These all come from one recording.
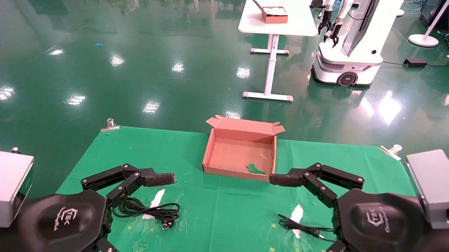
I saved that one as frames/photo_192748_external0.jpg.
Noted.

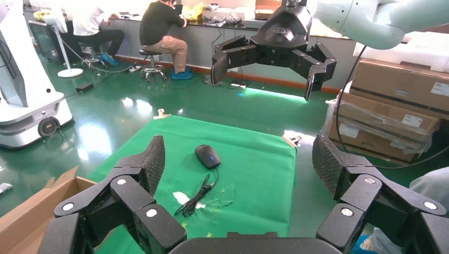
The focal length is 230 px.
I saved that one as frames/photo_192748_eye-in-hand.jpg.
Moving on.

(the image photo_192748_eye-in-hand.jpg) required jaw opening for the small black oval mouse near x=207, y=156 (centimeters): 6
